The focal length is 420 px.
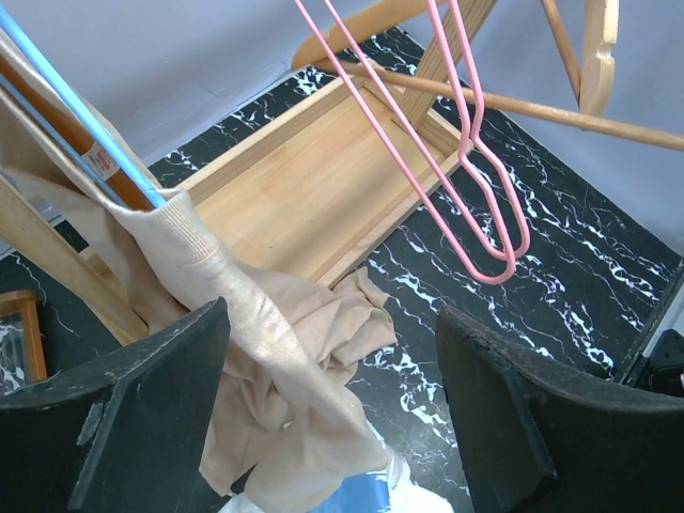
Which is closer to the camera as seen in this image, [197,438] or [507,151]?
[197,438]

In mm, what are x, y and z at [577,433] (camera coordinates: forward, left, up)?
(61, -36, -26)

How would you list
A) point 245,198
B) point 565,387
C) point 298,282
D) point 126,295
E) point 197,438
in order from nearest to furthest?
point 565,387
point 197,438
point 126,295
point 298,282
point 245,198

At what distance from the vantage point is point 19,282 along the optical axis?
521 mm

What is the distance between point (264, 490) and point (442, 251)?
0.434 meters

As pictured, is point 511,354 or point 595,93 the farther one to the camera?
point 595,93

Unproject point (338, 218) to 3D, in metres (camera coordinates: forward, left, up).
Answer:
(0.627, -0.006, 0.061)

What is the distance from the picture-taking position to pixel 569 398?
0.214ft

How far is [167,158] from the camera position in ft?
2.050

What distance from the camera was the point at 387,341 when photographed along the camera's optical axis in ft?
1.853

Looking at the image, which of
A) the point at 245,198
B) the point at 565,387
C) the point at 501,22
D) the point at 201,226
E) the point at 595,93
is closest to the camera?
the point at 565,387

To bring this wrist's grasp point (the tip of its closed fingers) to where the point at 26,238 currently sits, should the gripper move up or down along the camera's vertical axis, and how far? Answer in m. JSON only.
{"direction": "up", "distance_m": 0.028}

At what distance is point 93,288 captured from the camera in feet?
0.874

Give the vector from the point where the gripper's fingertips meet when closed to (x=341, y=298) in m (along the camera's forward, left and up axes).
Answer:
(0.359, -0.010, -0.029)

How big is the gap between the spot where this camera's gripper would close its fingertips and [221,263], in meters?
0.043

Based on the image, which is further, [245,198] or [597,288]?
[597,288]

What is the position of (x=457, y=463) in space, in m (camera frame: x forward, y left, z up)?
(0.524, -0.156, -0.257)

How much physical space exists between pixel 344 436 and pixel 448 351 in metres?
0.083

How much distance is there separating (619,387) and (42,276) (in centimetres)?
62.2

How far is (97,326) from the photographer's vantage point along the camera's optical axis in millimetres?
515

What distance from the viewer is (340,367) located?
0.528 metres

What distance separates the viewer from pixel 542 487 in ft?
0.237

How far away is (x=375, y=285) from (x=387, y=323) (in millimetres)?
56

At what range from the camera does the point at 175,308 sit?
43.3cm

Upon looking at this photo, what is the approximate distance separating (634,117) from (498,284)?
351mm

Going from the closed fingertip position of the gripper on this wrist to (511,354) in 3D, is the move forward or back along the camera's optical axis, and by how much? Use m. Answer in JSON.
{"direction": "back", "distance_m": 0.055}

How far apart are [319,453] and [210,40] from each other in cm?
56.1
